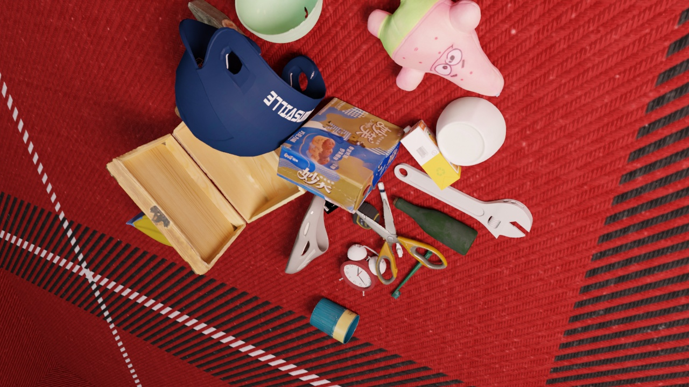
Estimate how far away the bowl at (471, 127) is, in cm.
82.9
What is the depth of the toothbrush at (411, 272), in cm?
111.0
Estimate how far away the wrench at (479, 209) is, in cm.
93.1
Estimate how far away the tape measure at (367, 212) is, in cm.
106.3
